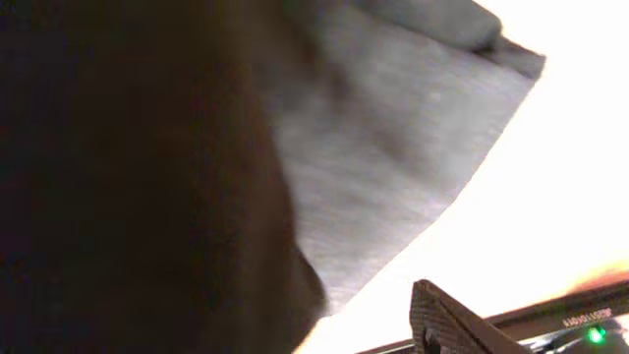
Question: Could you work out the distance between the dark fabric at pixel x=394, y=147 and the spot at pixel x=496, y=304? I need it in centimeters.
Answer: 23.8 cm

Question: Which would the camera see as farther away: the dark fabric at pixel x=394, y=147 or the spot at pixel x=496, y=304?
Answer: the spot at pixel x=496, y=304

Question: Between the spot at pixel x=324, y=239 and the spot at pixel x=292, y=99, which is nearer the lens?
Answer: the spot at pixel x=292, y=99

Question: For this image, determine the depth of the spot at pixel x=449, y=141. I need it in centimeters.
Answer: 15.8 cm

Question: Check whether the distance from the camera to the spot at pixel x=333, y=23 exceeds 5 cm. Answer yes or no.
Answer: yes

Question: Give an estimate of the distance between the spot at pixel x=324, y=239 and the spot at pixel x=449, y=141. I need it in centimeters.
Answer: 8.9 cm

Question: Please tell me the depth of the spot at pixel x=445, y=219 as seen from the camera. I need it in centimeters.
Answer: 20.0 cm

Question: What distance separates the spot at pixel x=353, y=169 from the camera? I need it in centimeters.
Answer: 15.7 cm

